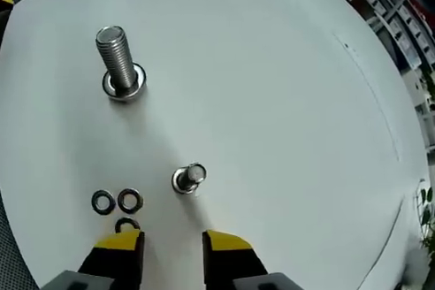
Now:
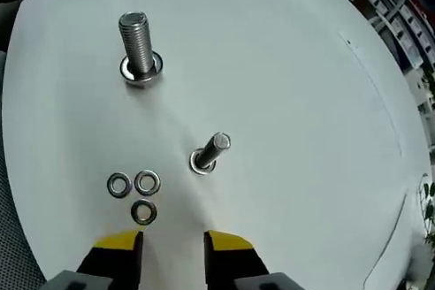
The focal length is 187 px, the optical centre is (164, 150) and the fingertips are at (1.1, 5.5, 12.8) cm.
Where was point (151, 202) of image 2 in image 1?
[134, 220]
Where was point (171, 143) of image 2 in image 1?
[154, 160]
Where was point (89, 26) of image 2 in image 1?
[76, 36]
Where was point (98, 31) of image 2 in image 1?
[85, 39]
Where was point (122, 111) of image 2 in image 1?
[105, 127]
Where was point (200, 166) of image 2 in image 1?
[182, 187]
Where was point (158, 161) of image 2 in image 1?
[143, 177]
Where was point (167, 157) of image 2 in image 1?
[151, 175]
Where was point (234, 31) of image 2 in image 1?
[226, 37]
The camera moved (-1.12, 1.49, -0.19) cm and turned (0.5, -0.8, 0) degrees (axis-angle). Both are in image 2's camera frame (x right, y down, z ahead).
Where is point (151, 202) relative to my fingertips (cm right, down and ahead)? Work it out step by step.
Match in image 1: (134, 220)
Lens distortion: too large to triangulate
Depth: about 13.6 cm
Right of the camera = (x - centre x) * depth / focal length = (151 - 164) * 13.6 / 187 = -0.9 cm
Down from the camera = (y - centre y) * depth / focal length = (202 - 150) * 13.6 / 187 = 3.8 cm
Offset = (right, down, depth) - fingertips = (-0.9, 3.8, 13.6) - (1.1, 5.5, 12.8) = (-2.0, -1.7, 0.8) cm
Would the fingertips close on that exact spot? maybe
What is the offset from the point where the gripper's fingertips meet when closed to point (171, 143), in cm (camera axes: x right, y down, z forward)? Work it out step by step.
Match in image 1: (154, 160)
Lens distortion: small
With the camera's turn undone = (154, 160) rotated by (-0.5, 0.8, 0) degrees = (157, 162)
Disparity in y = 162 - 143 = 19 px
Pixels from centre = 162 - 150 = 12 px
Depth = (focal length * move down - pixels from centre * move ahead) / disparity = (187 * 1.49 - 12 * (-0.19)) / 19 = (278.63 - (-2.28)) / 19 = 280.91 / 19 = 14.8 cm
Right of the camera = (x - centre x) * depth / focal length = (171 - 164) * 14.8 / 187 = 0.6 cm
Down from the camera = (y - centre y) * depth / focal length = (143 - 150) * 14.8 / 187 = -0.6 cm
Offset = (right, down, depth) - fingertips = (0.6, -0.6, 14.8) - (1.1, 5.5, 12.8) = (-0.5, -6.1, 2.0) cm
Would the fingertips close on that exact spot? no
